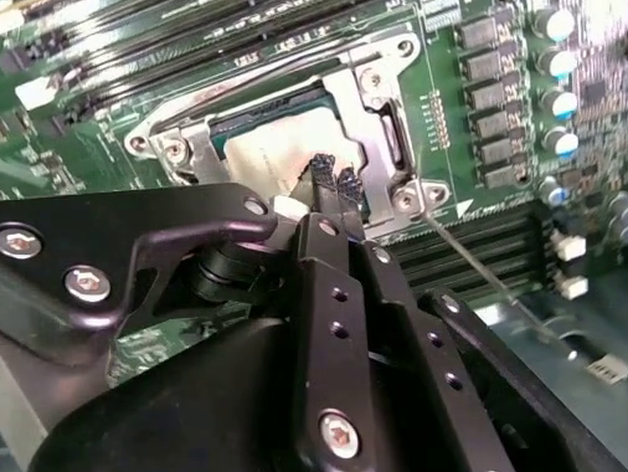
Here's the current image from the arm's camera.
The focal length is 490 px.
In this image, the depth of pixel (36,404) is roughly 6.1 centimeters.
Between pixel (510,167) and pixel (359,299), the one that comes first in depth is pixel (359,299).
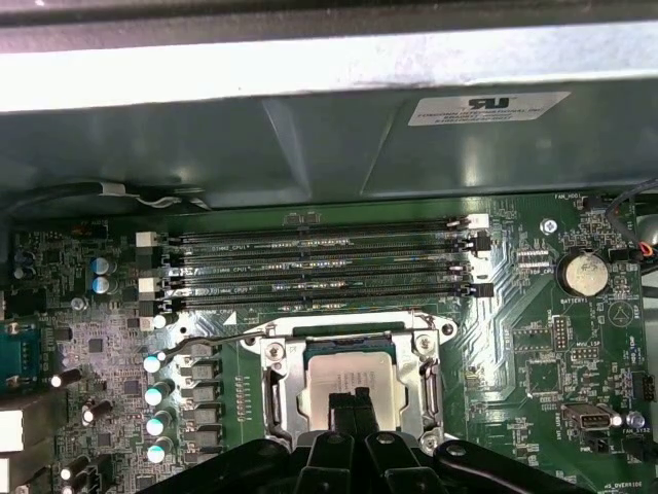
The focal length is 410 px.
In this image, the depth of pixel (361,166) is roughly 13.3 centimeters.
Between pixel (384,120) and pixel (401,310), the one that comes first in depth is pixel (384,120).
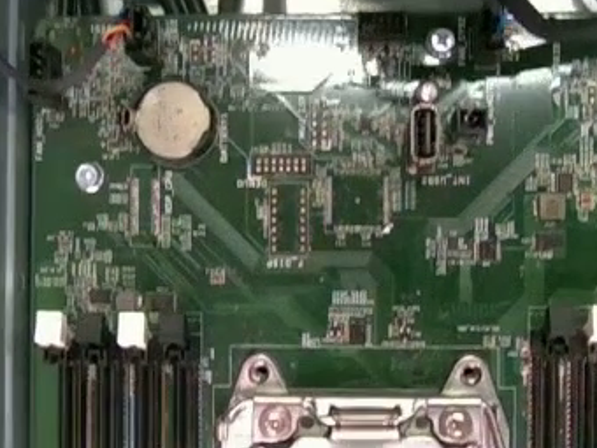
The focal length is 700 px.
In this image, the depth of pixel (222,85) is roughly 19.2 centimeters.
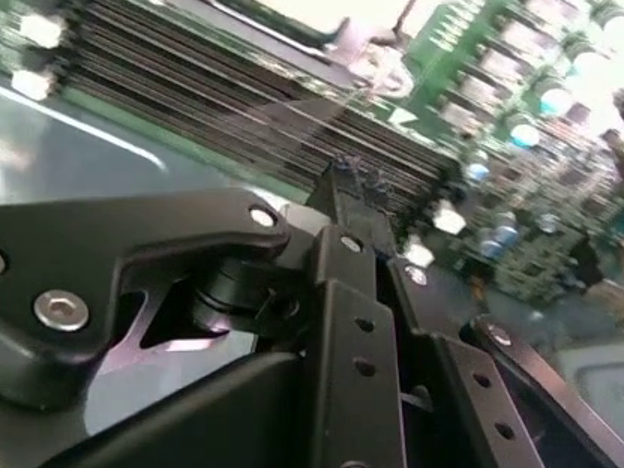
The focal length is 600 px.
In this image, the depth of pixel (234,231) is roughly 10.4 centimeters.
